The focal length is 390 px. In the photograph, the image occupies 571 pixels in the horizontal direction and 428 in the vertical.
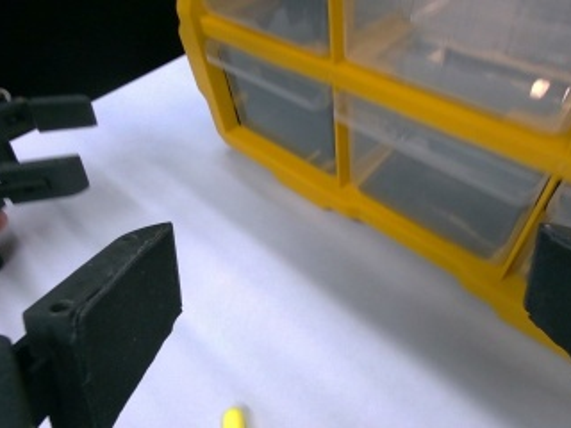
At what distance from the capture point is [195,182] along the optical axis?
1.120 ft

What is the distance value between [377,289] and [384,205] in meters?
0.057

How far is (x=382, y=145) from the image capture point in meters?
0.227

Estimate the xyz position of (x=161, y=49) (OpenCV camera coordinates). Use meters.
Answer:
(-0.236, -0.317, 0.763)

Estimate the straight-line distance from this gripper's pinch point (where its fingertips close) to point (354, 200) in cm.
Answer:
16.3

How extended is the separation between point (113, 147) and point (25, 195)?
16.2cm

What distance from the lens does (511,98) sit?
0.493 feet

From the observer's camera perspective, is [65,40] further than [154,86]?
Yes

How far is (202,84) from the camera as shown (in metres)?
0.319

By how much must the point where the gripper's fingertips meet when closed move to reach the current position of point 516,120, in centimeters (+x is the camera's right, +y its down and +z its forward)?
(7.8, -4.5, 4.2)

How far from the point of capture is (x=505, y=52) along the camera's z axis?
0.467 ft

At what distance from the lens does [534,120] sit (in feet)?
0.483

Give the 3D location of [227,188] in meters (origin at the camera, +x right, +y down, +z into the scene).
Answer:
(-0.048, -0.022, 0.331)

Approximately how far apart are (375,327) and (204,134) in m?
0.252

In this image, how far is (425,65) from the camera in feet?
0.563

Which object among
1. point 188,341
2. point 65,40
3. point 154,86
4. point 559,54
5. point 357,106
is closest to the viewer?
point 559,54

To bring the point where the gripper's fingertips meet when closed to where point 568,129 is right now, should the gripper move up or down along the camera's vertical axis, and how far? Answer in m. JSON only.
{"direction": "up", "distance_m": 0.039}

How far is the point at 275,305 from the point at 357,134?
0.120 meters

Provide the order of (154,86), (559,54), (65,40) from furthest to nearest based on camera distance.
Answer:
1. (65,40)
2. (154,86)
3. (559,54)

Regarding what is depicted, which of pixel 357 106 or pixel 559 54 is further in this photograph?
pixel 357 106

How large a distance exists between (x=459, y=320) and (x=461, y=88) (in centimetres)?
13.7

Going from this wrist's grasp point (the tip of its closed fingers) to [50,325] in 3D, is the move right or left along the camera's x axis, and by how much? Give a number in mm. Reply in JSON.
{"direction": "left", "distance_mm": 53}

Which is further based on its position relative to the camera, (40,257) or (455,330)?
(40,257)

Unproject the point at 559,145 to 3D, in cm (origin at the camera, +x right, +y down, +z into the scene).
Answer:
(10.7, -2.7, 14.2)

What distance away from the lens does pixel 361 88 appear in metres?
0.200

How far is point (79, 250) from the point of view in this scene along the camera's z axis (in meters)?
0.309

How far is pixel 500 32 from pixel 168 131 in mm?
327
